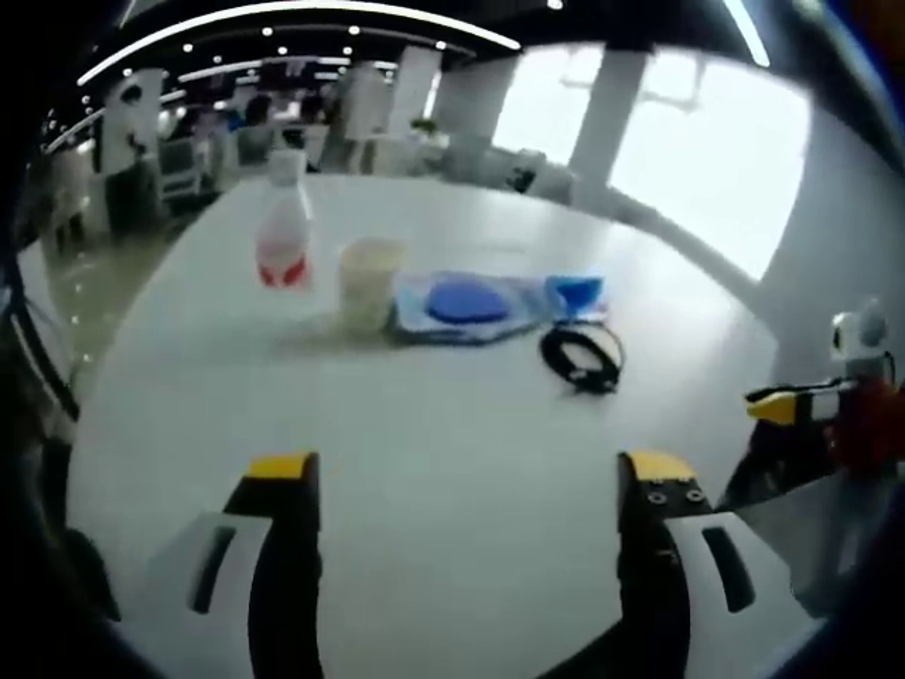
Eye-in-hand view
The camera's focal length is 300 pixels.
Taking its longest dimension, the pale translucent plastic cup @ <369, 260> measures about 9 centimeters.
